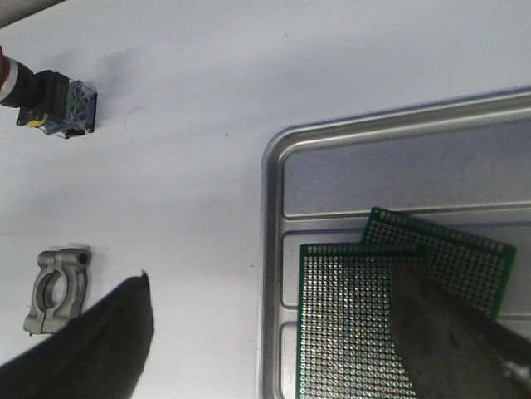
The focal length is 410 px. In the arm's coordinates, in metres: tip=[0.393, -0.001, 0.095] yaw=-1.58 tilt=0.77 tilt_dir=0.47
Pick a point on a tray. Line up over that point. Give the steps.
Tray: at (277, 217)
Spot straight below the gripper: (349, 308)
Offset right in the picture: about -0.034 m
Offset up in the picture: about 0.047 m
Picture right, in the arm's axes = (cos(yaw), sin(yaw)) = (cos(-1.58), sin(-1.58)) = (-0.009, -1.000)
Picture up, in the arm's axes = (-sin(yaw), cos(yaw)) = (1.000, -0.009)
Move = offset right * picture right + offset up * picture up = -0.034 * (-0.009, -1.000) + 0.047 * (1.000, -0.009) = (0.047, 0.034) m
Target = tip + move = (0.393, -0.001) + (0.047, 0.034) = (0.440, 0.033) m
Length of the move = sqrt(0.047^2 + 0.034^2) = 0.058 m
Lined up already (within 0.02 m)? 0.058 >= 0.02, so no
